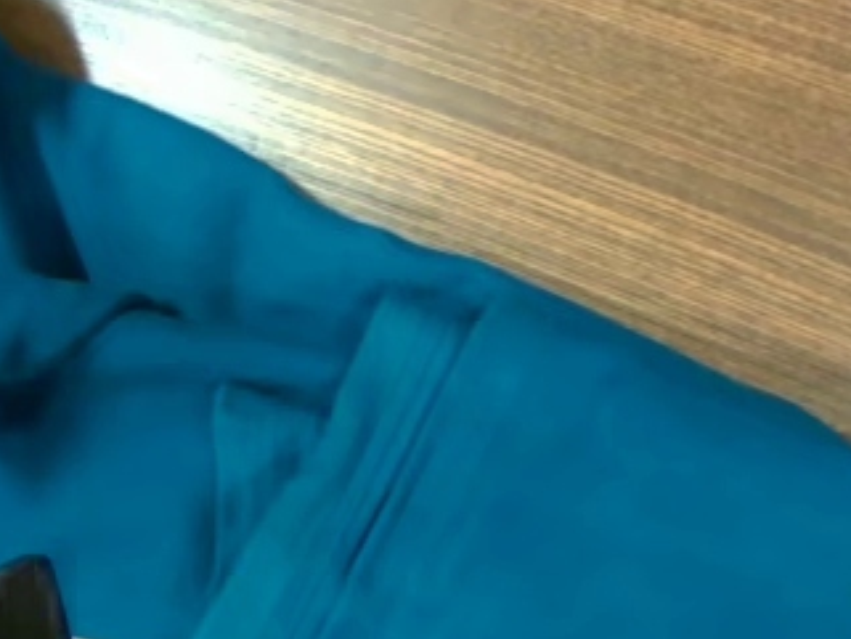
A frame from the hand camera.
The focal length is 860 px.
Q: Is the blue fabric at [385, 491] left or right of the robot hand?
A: Left
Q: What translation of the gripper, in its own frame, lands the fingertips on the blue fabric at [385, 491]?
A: 3.6 cm to the left; 10.7 cm down; 15.7 cm forward
